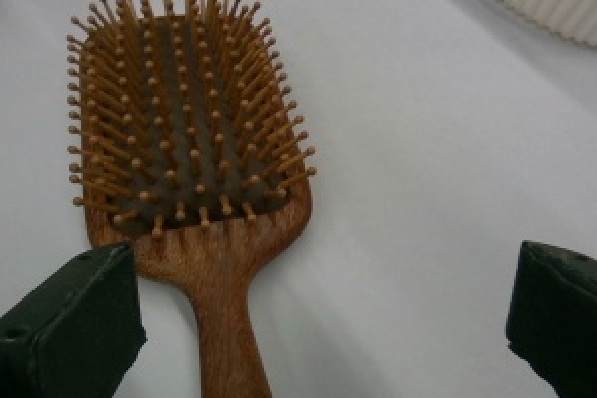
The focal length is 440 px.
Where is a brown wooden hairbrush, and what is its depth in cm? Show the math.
Location: (189, 171)
Edges: (90, 233), (297, 233)
Apparent size = 297 − 90 = 207 px
Physical size ≈ 7.3 cm
Depth = focal length × physical size ÷ apparent size = 440 × 7.3 ÷ 207 = 15.5 cm
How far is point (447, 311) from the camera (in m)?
0.163
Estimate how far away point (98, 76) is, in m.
0.179
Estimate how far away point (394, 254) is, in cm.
17.3
